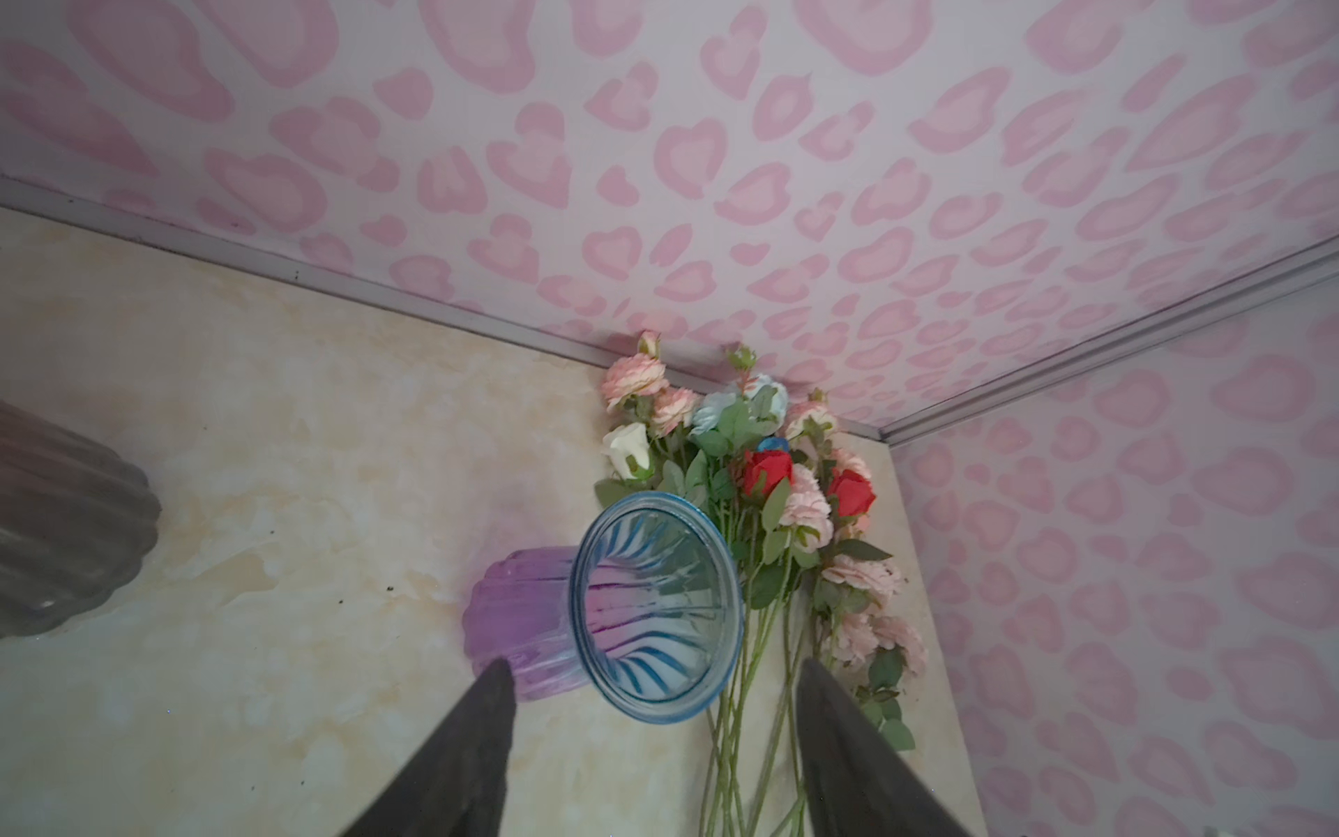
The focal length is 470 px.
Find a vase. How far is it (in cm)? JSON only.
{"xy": [574, 635], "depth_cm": 20.5}
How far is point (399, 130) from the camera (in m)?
0.327
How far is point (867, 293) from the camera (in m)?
0.522
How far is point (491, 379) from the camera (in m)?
0.461
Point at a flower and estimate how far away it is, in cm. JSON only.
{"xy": [625, 443], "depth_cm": 47.3}
